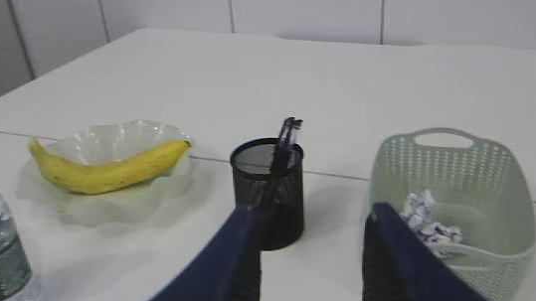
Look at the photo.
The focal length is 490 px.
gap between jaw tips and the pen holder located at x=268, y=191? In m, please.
0.402 meters.
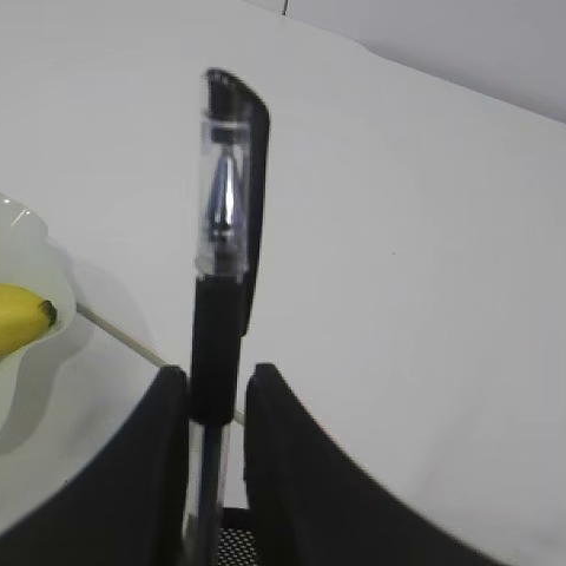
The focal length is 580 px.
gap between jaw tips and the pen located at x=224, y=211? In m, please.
0.040 meters.
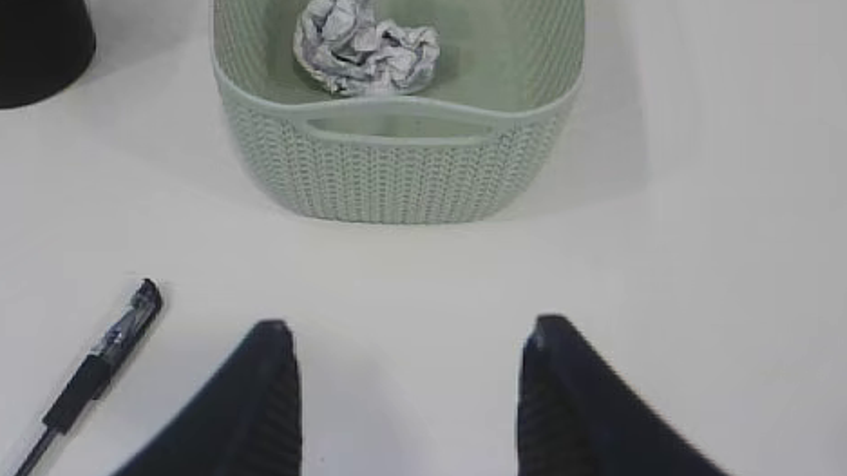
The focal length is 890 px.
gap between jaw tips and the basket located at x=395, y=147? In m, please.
0.217 meters.
